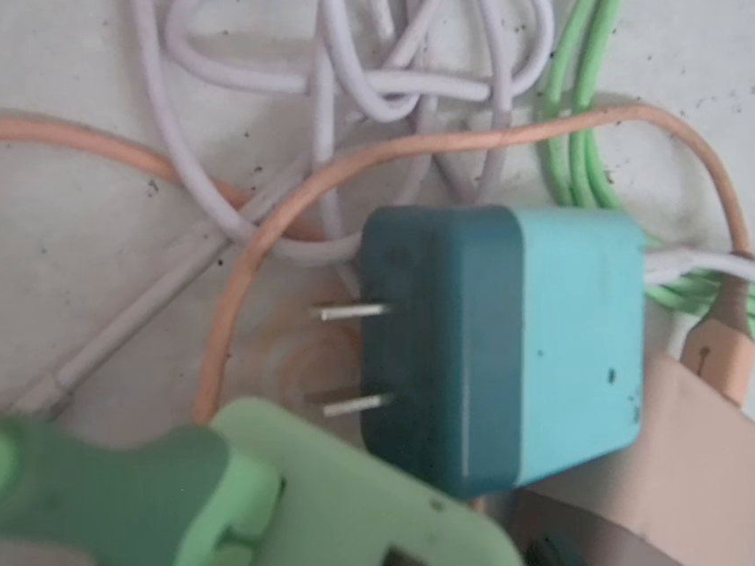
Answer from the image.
1. width of the teal charger (millimetres)? Format: JSON
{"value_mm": 49}
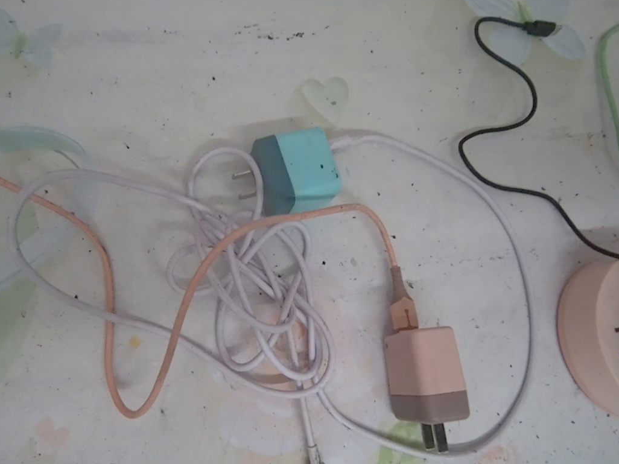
2. width of the teal plug near (295, 155) (millimetres)? Format: JSON
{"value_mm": 44}
